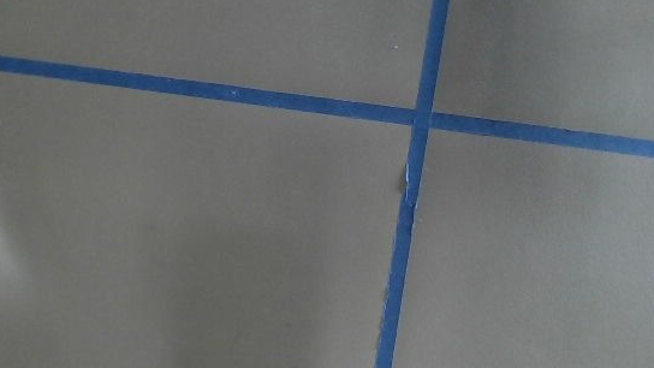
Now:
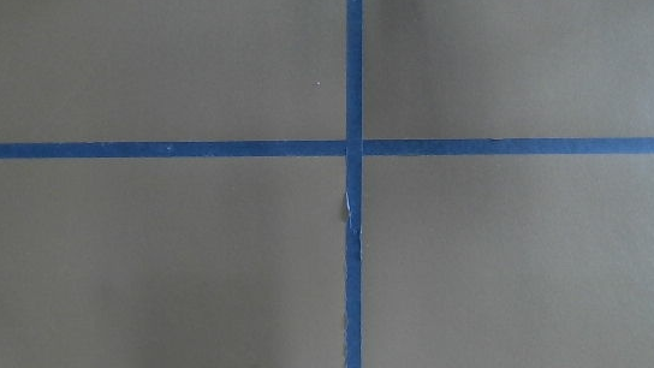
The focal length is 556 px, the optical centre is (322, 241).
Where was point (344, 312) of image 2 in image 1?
[386, 284]
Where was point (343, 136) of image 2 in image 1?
[412, 105]
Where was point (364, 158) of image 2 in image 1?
[431, 131]
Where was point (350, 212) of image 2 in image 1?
[408, 184]
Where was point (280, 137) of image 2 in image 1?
[348, 97]
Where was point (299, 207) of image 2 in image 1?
[357, 171]
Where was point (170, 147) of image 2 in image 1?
[235, 91]
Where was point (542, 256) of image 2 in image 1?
[601, 259]
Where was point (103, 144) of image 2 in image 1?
[169, 80]
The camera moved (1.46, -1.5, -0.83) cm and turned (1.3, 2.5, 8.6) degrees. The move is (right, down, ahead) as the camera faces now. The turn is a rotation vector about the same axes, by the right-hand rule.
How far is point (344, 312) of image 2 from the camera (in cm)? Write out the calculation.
Match in image 1: (386, 284)
Lens distortion: small
With the camera's turn undone = (386, 284) rotated by (-1.3, -2.5, -8.6) degrees = (368, 288)
Parallax in x = 368 - 344 = 24 px
Pixels from centre = 368 - 322 = 46 px
Depth = (focal length × move right - pixels from centre × move ahead) / parallax = (556 × 1.46 - 46 × (-0.83)) / 24 = (811.76 - (-38.18)) / 24 = 849.94 / 24 = 35.4 cm
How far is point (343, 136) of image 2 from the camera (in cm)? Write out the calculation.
Match in image 1: (412, 105)
Lens distortion: small
With the camera's turn undone = (412, 105) rotated by (-1.3, -2.5, -8.6) degrees = (367, 109)
Parallax in y = 109 - 136 = -27 px
Pixels from centre = 109 - 241 = -132 px
Depth = (focal length × move down - pixels from centre × move ahead) / parallax = (556 × (-1.5) - (-132) × (-0.83)) / (-27) = (-834 - 109.56) / (-27) = -943.56 / (-27) = 34.9 cm
